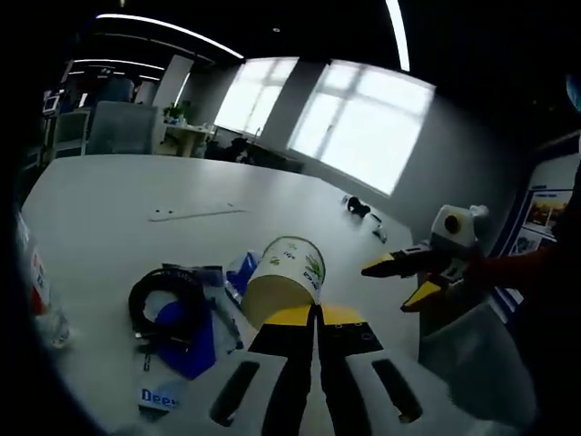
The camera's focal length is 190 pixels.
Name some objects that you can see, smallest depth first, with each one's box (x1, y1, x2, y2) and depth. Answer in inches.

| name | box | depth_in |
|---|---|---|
| black cable coil | [128, 268, 208, 342] | 8.3 |
| green potted plant | [162, 103, 184, 124] | 87.9 |

